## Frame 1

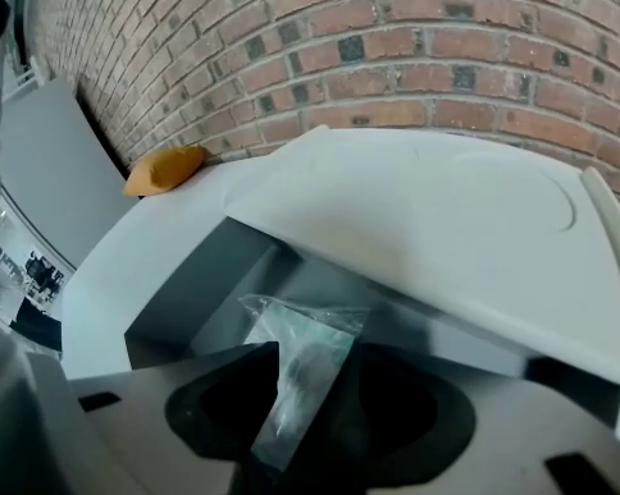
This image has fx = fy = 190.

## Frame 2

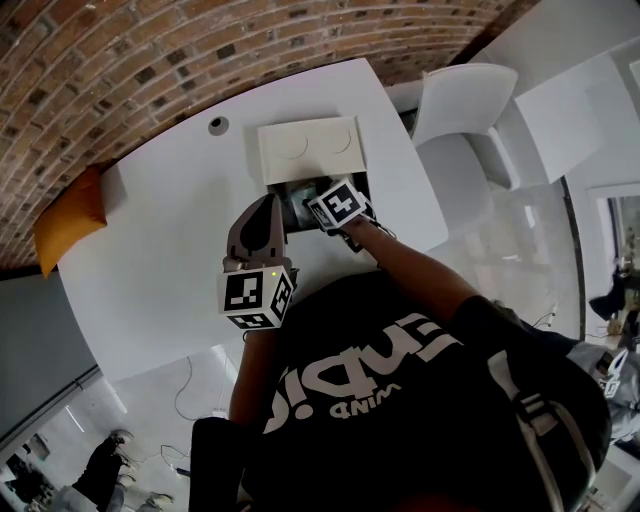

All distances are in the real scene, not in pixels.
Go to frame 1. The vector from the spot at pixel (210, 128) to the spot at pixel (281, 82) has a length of 260 mm.
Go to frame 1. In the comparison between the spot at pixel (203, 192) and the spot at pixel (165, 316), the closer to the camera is the spot at pixel (165, 316).
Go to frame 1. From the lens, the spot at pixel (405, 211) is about 90 mm away.
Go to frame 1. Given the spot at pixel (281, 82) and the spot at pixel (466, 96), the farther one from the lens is the spot at pixel (281, 82).
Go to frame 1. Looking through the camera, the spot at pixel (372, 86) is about 264 mm away.
